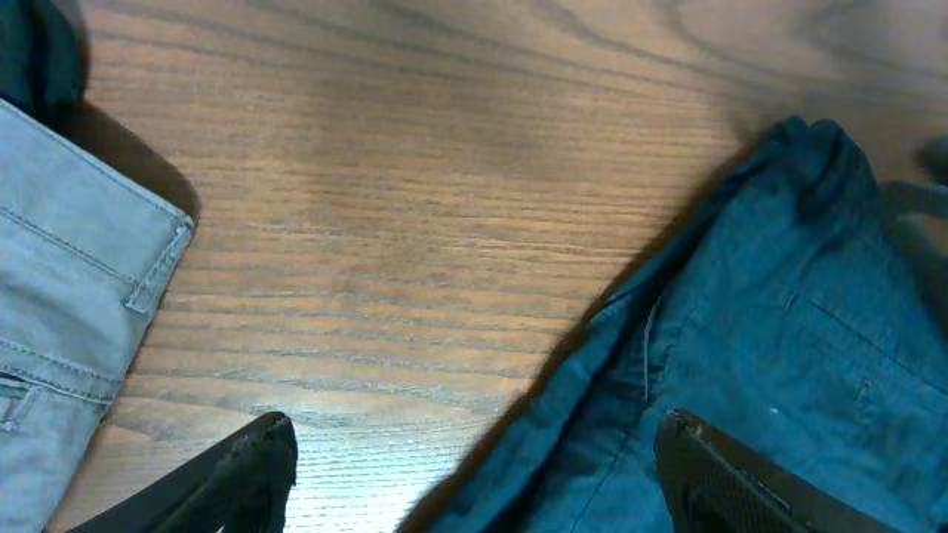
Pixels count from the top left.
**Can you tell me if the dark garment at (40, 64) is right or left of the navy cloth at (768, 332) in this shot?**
left

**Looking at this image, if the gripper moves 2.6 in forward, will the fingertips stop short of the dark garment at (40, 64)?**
Yes

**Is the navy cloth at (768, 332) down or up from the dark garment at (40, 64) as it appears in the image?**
down

